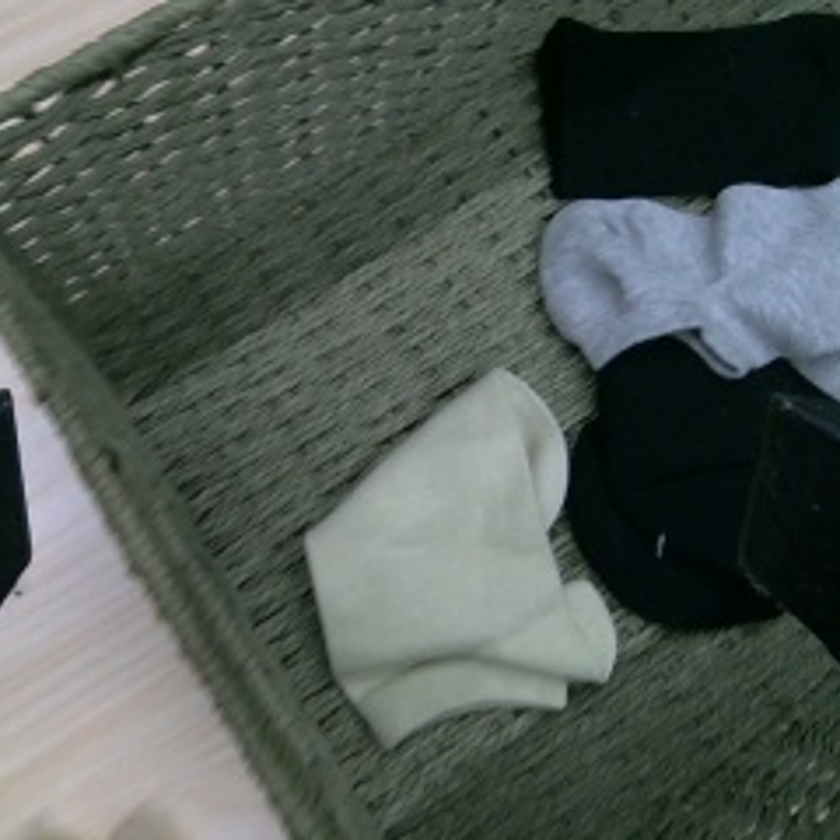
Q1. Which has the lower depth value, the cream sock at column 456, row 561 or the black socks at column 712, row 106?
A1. cream sock

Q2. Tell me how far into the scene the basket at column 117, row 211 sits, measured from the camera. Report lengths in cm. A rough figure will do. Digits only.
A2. 24

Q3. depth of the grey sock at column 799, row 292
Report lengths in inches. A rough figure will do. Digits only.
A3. 10

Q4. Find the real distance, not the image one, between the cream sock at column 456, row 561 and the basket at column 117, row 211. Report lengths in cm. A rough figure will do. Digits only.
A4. 16

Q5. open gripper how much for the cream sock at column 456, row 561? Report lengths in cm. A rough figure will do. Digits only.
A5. 8

